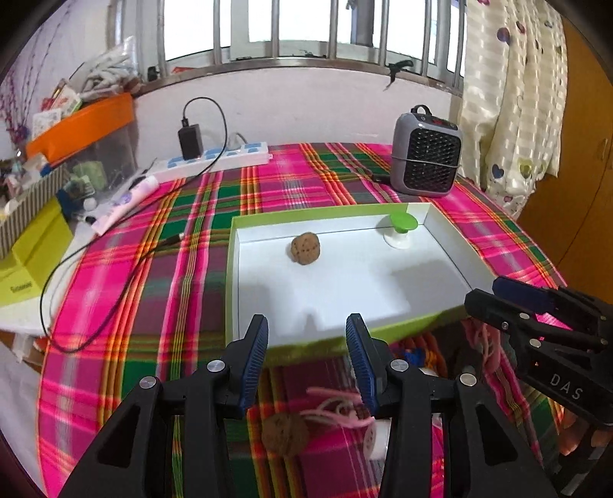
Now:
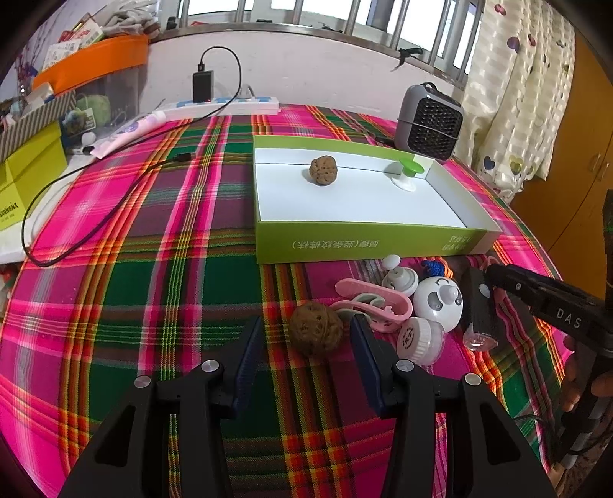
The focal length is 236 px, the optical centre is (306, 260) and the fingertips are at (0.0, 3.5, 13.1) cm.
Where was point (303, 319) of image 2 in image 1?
[268, 434]
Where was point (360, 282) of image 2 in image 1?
[329, 390]
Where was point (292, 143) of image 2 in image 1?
[271, 219]
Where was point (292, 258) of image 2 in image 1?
[271, 363]
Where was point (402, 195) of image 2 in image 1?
[394, 259]
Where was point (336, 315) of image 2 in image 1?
[303, 422]
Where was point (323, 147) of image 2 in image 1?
[305, 217]
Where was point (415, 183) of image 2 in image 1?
[411, 235]
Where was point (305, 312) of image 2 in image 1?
[271, 427]
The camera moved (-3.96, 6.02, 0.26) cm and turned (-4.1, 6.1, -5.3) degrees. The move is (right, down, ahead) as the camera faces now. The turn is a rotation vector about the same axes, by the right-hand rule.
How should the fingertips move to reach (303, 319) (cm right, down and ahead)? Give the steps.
Same point in image 1: (268, 434)
Lens distortion: too large to triangulate
Depth by eye ~ 10.9 cm
Right of the camera = (x - centre x) * depth / focal length = (303 - 306) * 10.9 / 236 = -0.1 cm
Down from the camera = (y - centre y) * depth / focal length = (319 - 260) * 10.9 / 236 = 2.7 cm
Offset = (right, down, depth) - fingertips = (-0.1, 2.7, 10.9) - (0.0, 3.5, 13.1) = (-0.1, -0.8, -2.2) cm
Between the fingers? maybe
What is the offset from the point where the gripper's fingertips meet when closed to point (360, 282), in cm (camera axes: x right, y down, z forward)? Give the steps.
Same point in image 1: (329, 390)
Lens distortion: too large to triangulate
Depth by eye ~ 13.5 cm
Right of the camera = (x - centre x) * depth / focal length = (360 - 306) * 13.5 / 236 = 3.1 cm
Down from the camera = (y - centre y) * depth / focal length = (282 - 260) * 13.5 / 236 = 1.3 cm
Offset = (right, down, depth) - fingertips = (3.1, 1.3, 13.5) - (0.0, 3.5, 13.1) = (3.1, -2.2, 0.4) cm
Between the fingers? no
